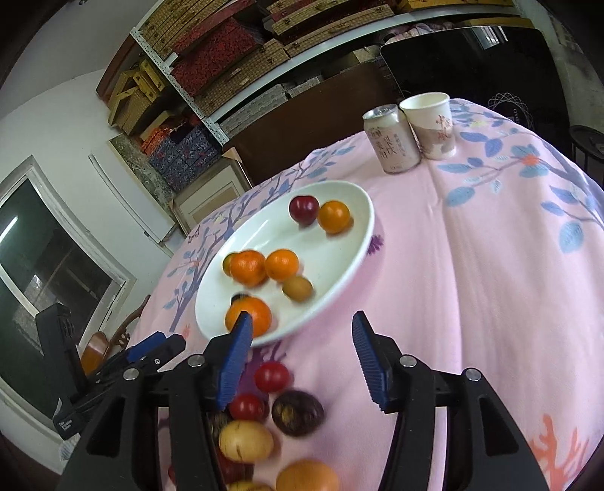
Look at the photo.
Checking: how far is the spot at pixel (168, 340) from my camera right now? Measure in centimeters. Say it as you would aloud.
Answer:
eighteen centimetres
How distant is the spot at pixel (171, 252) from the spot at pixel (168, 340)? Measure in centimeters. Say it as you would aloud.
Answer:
one hundred forty-four centimetres
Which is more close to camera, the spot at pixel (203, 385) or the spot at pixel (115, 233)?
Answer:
the spot at pixel (203, 385)
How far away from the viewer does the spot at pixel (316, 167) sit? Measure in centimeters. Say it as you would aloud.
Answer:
forty-six centimetres
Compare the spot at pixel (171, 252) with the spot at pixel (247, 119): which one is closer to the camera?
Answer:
the spot at pixel (247, 119)
